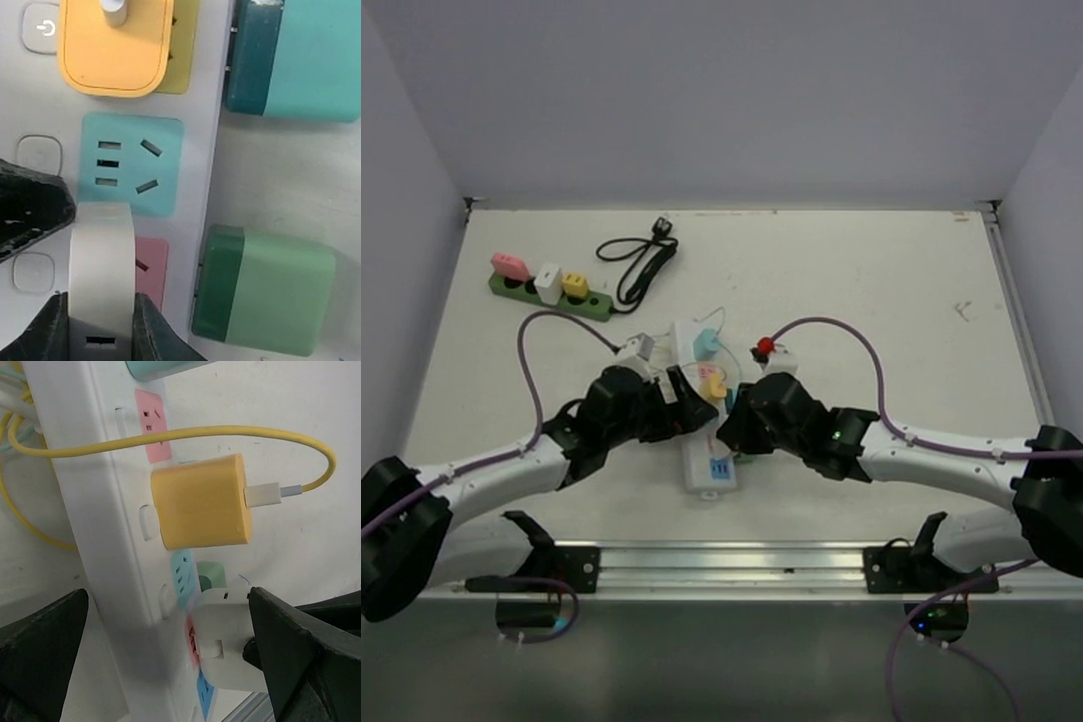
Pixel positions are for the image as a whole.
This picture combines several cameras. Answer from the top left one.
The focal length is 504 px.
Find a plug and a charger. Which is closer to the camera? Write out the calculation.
Plug: at (102, 303), depth ≈ 12.1 cm
Charger: at (128, 54), depth ≈ 15.1 cm
Compare the depths: 12.1 < 15.1
Answer: plug
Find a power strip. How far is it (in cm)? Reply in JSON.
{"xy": [8, 98], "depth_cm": 16.9}
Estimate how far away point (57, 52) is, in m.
0.153
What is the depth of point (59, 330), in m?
0.112
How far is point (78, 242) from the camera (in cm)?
12.5
